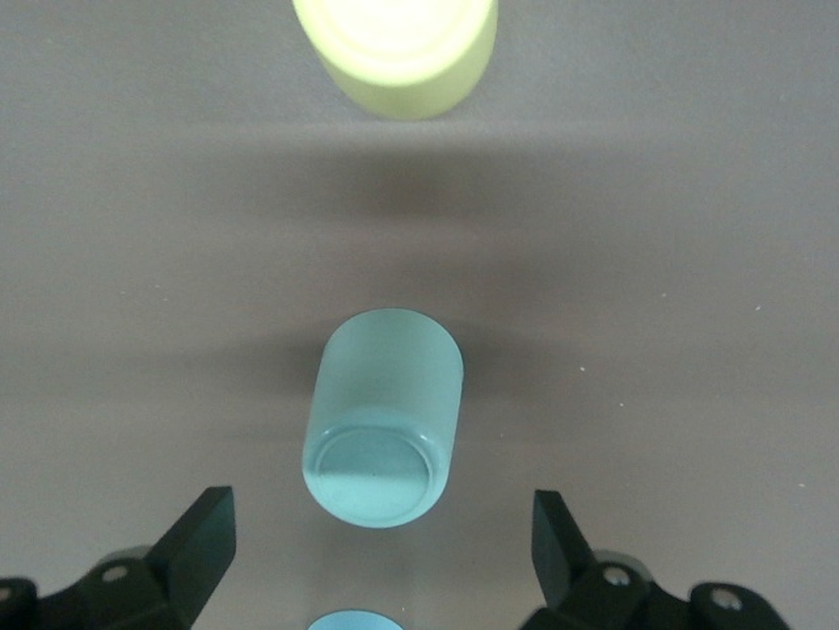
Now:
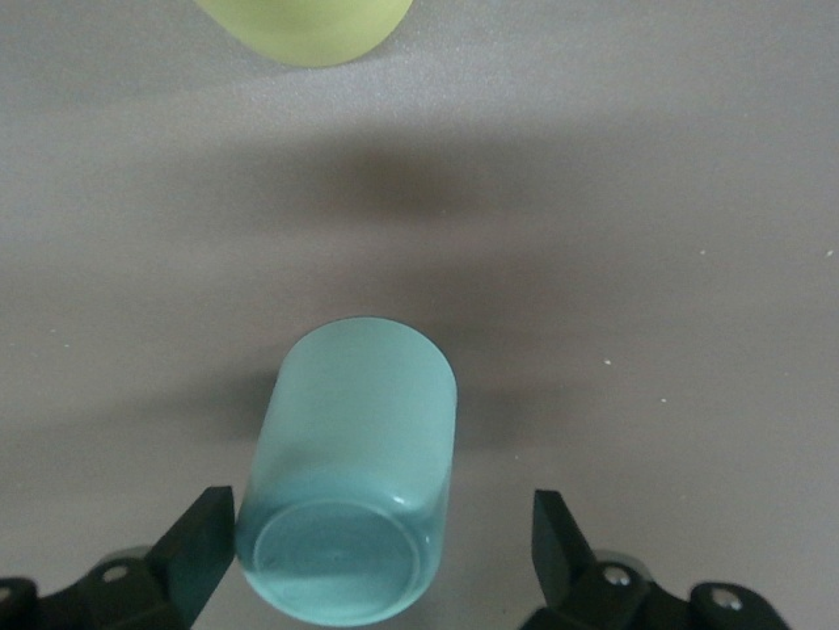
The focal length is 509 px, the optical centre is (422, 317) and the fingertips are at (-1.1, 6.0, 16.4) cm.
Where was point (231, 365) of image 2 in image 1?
[291, 333]
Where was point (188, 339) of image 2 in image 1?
[260, 307]
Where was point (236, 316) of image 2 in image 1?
[299, 295]
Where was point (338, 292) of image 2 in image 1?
[377, 284]
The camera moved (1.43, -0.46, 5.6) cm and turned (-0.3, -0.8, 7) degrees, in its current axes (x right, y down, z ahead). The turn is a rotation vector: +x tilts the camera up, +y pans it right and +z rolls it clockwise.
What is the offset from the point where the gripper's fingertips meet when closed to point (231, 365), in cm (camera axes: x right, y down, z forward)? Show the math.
Match in image 1: (291, 333)
Lens distortion: small
Corrected for the turn = (291, 333) rotated by (0.3, 0.8, -7) degrees = (301, 346)
Disparity in x = 301 − 231 = 70 px
Pixels from centre = 301 − 422 = -121 px
Depth = (focal length × move right − pixels from centre × move ahead) / disparity = (509 × 1.43 − (-121) × 5.6) / 70 = (727.87 − (-677.6)) / 70 = 1405.47 / 70 = 20.1 cm
Right of the camera = (x − centre x) × depth / focal length = (231 − 422) × 20.1 / 509 = -7.5 cm
Down from the camera = (y − centre y) × depth / focal length = (365 − 317) × 20.1 / 509 = 1.9 cm
Offset = (right, down, depth) − fingertips = (-7.5, 1.9, 20.1) − (-1.1, 6.0, 16.4) = (-6.4, -4.1, 3.7) cm
Between the fingers? no
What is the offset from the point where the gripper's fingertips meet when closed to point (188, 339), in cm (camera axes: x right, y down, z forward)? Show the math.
Match in image 1: (260, 307)
Lens distortion: small
Corrected for the turn = (260, 307) rotated by (0.3, 0.8, -7) degrees = (268, 324)
Disparity in x = 268 − 188 = 80 px
Pixels from centre = 268 − 422 = -154 px
Depth = (focal length × move right − pixels from centre × move ahead) / disparity = (509 × 1.43 − (-154) × 5.6) / 80 = (727.87 − (-862.4)) / 80 = 1590.27 / 80 = 19.9 cm
Right of the camera = (x − centre x) × depth / focal length = (188 − 422) × 19.9 / 509 = -9.1 cm
Down from the camera = (y − centre y) × depth / focal length = (339 − 317) × 19.9 / 509 = 0.9 cm
Offset = (right, down, depth) − fingertips = (-9.1, 0.9, 19.9) − (-1.1, 6.0, 16.4) = (-8.0, -5.1, 3.5) cm
Between the fingers? no
